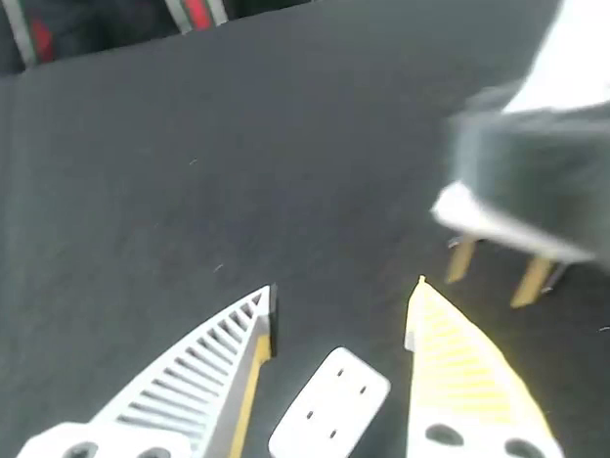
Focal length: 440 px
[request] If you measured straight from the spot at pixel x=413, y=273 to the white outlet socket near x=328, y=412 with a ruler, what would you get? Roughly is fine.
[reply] 0.10 metres
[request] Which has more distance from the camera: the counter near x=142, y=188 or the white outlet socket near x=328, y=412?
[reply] The counter
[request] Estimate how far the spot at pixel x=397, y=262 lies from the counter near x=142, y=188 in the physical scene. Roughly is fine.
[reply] 0.23 metres
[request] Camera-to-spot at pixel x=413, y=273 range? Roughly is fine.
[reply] 0.28 metres
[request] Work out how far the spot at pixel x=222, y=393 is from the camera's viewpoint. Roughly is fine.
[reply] 0.09 metres
